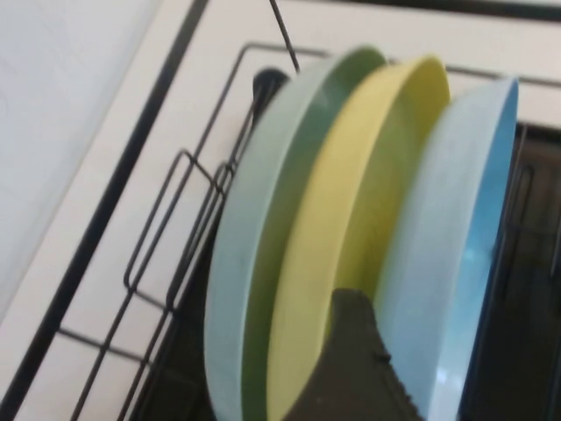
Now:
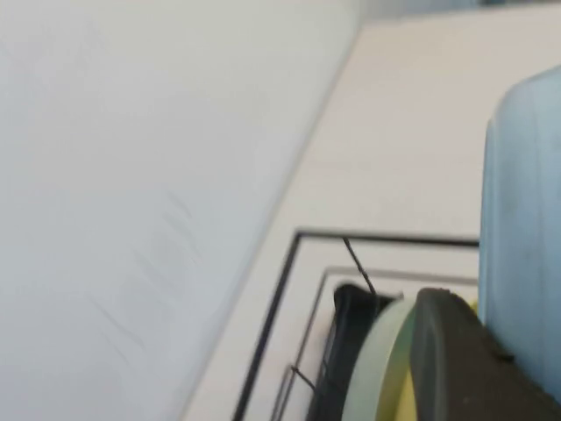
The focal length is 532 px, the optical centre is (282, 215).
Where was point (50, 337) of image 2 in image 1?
out of view
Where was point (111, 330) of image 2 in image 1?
out of view
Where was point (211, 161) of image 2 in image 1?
out of view
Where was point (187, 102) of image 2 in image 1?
out of view
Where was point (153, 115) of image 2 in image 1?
out of view
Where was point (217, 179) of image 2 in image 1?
out of view
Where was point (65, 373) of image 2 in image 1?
out of view
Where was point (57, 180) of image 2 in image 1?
out of view
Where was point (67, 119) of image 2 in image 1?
out of view
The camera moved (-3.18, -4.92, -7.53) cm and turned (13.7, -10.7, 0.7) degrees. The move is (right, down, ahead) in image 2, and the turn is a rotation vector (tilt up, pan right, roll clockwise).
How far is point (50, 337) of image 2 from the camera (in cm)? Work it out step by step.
In image 1: out of view, so can't triangulate
Estimated depth ~ 51.5 cm
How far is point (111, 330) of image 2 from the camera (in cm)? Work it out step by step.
In image 1: out of view, so can't triangulate
Estimated depth ~ 56.1 cm
